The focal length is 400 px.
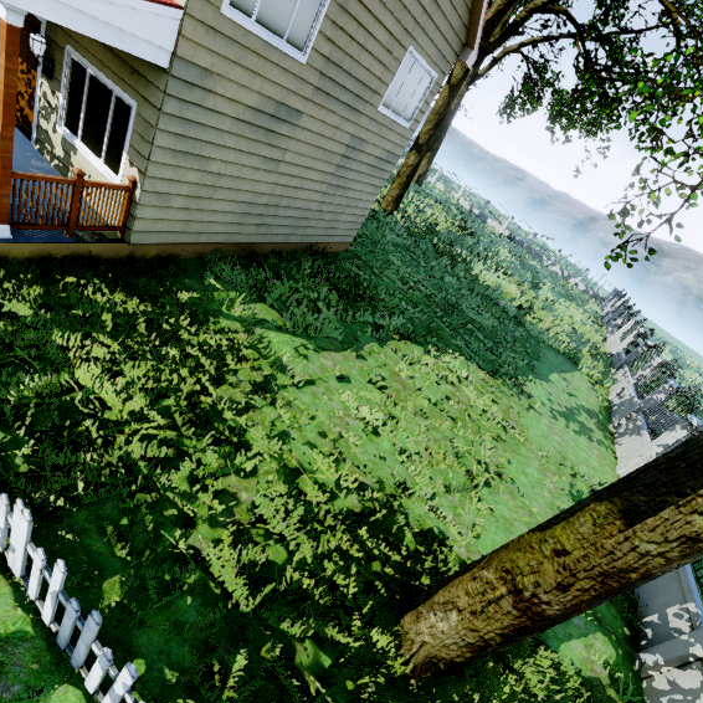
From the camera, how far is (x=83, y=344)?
5.19 m

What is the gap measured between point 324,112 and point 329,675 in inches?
370

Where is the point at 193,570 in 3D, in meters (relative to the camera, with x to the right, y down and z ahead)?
(-1.59, 2.20, 3.90)

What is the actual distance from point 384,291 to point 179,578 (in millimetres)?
9870

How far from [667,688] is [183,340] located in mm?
8779

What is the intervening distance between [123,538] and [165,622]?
2.92 feet

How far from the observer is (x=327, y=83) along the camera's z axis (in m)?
7.94

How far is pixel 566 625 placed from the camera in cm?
608

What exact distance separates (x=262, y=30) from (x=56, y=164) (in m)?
4.61

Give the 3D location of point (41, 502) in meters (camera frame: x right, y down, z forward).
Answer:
(-2.95, 1.44, 3.66)

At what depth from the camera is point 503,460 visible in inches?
338

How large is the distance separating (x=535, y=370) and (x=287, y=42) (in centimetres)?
1235

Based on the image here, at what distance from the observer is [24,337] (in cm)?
479

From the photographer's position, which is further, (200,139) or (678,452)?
(200,139)

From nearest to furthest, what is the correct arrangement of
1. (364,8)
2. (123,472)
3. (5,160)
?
(123,472), (5,160), (364,8)

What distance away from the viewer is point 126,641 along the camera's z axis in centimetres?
324

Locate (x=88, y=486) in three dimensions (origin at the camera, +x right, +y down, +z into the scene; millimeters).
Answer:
(-2712, 1390, 3981)

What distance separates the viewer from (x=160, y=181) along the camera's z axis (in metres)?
6.57

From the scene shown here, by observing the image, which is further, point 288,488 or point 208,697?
point 288,488

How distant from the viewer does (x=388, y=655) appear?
4.22 m

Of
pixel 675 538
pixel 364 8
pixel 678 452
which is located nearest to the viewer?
pixel 675 538

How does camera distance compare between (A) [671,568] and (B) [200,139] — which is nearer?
(A) [671,568]

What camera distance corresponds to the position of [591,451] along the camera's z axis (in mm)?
11679
